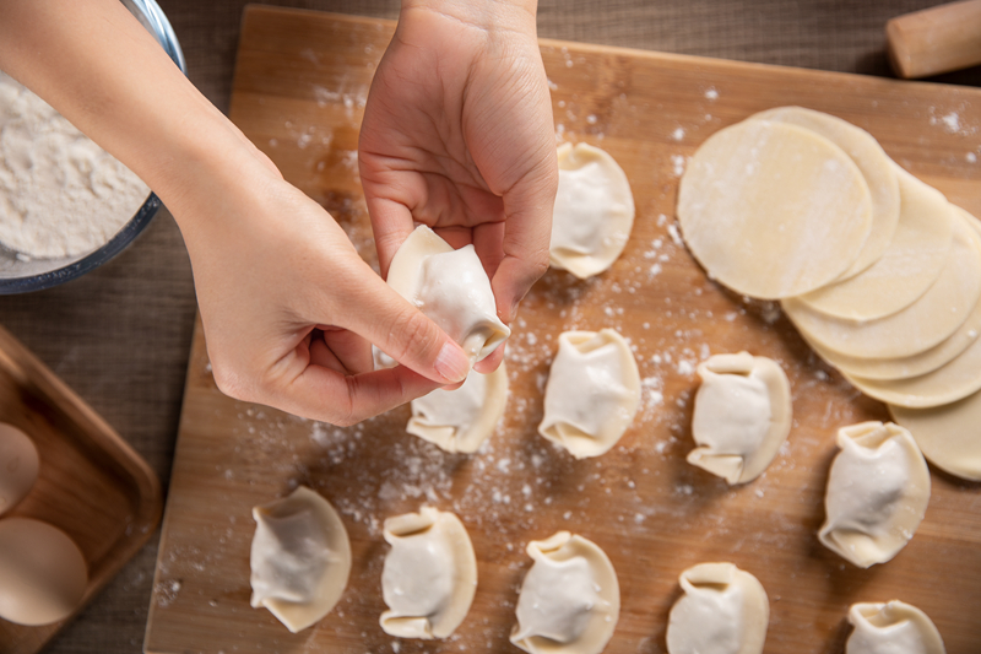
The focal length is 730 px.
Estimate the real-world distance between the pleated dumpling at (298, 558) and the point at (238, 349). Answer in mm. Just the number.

141

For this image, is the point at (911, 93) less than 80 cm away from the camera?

Yes

